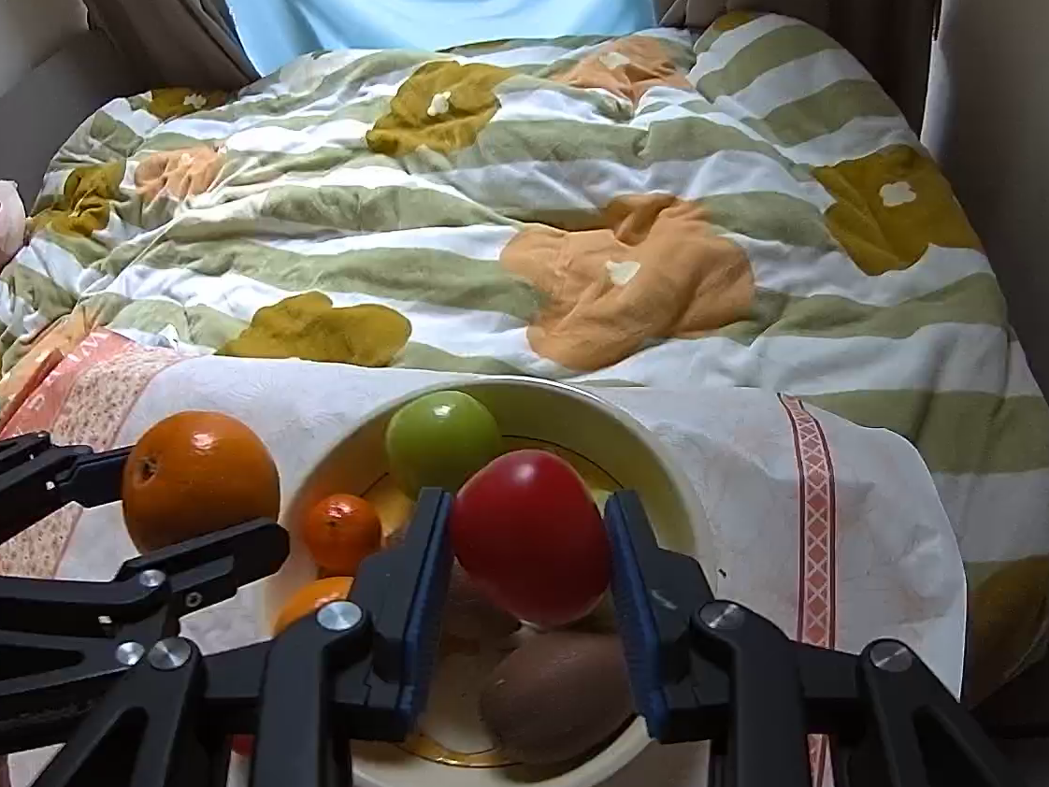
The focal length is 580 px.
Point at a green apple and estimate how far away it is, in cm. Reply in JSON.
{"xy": [443, 438], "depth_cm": 24.1}
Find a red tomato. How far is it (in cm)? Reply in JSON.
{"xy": [530, 532], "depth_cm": 10.4}
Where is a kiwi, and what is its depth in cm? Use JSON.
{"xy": [558, 696], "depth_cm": 17.5}
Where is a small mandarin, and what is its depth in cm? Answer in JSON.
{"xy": [343, 527], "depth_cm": 24.0}
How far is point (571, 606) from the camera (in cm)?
10.9
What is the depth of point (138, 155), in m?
0.984
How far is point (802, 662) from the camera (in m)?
0.069
